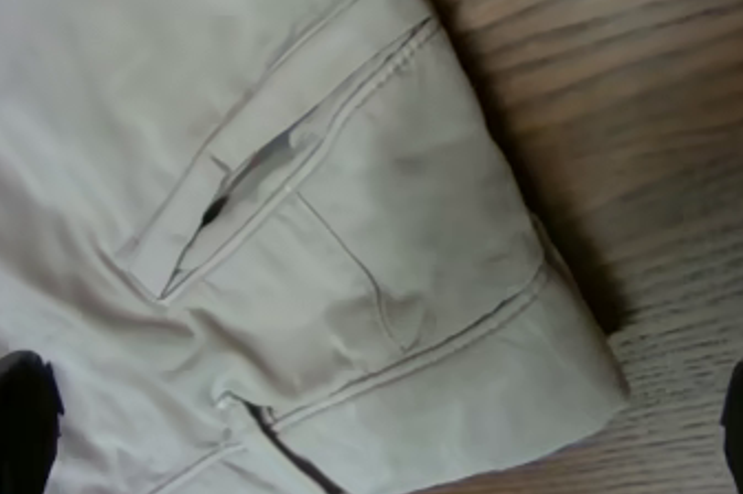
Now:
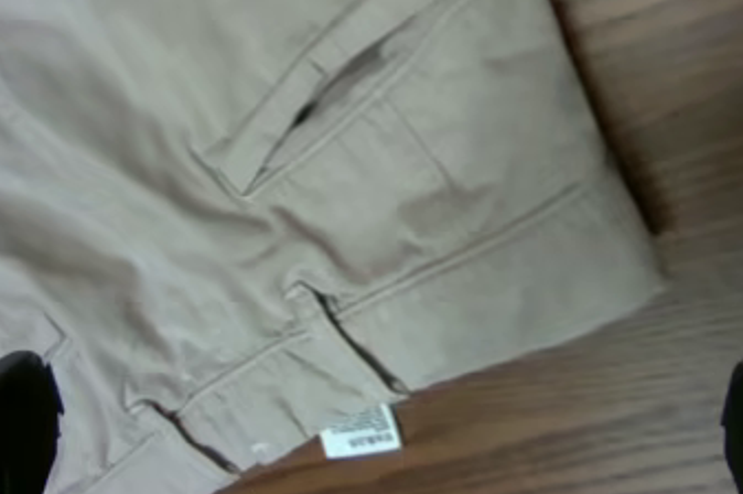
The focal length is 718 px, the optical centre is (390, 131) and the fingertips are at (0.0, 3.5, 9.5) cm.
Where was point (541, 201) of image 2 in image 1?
[475, 317]
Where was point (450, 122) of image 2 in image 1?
[370, 221]
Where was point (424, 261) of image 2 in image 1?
[357, 374]
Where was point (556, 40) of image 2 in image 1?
[478, 127]
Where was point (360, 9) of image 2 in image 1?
[257, 100]
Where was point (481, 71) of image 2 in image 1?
[395, 169]
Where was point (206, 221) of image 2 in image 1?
[120, 331]
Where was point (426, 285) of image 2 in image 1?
[362, 400]
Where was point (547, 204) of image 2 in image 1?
[482, 320]
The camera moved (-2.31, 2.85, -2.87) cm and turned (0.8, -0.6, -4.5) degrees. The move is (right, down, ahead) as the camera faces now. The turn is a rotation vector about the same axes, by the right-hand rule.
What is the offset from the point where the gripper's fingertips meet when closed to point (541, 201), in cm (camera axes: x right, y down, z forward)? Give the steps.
Match in image 1: (475, 317)
Lens distortion: small
With the camera's turn undone = (475, 317) rotated by (-0.8, 0.6, 4.5) degrees = (468, 334)
Disparity in y = 334 - 201 = 133 px
Pixels from centre = 334 - 131 = 203 px
Depth = (focal length × move down - pixels from centre × move ahead) / disparity = (718 × 2.85 - 203 × (-2.87)) / 133 = (2046.3 - (-582.61)) / 133 = 2628.91 / 133 = 19.8 cm
Right of the camera = (x - centre x) × depth / focal length = (541 - 390) × 19.8 / 718 = 4.2 cm
Down from the camera = (y - centre y) × depth / focal length = (201 - 131) × 19.8 / 718 = 1.9 cm
From the fingertips = (right, down, depth) - fingertips = (4.2, 1.9, 19.8) - (0.0, 3.5, 9.5) = (4.2, -1.6, 10.3) cm
Between the fingers? no
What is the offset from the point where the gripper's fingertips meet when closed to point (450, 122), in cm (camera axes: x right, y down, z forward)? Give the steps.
Match in image 1: (370, 221)
Lens distortion: small
With the camera's turn undone = (370, 221) rotated by (-0.8, 0.6, 4.5) degrees = (370, 230)
Disparity in y = 230 - 122 = 108 px
Pixels from centre = 230 - 131 = 99 px
Depth = (focal length × move down - pixels from centre × move ahead) / disparity = (718 × 2.85 - 99 × (-2.87)) / 108 = (2046.3 - (-284.13)) / 108 = 2330.43 / 108 = 21.6 cm
Right of the camera = (x - centre x) × depth / focal length = (450 - 390) × 21.6 / 718 = 1.8 cm
Down from the camera = (y - centre y) × depth / focal length = (122 - 131) × 21.6 / 718 = -0.3 cm
From the fingertips = (right, down, depth) - fingertips = (1.8, -0.3, 21.6) - (0.0, 3.5, 9.5) = (1.8, -3.8, 12.1) cm
Between the fingers? no
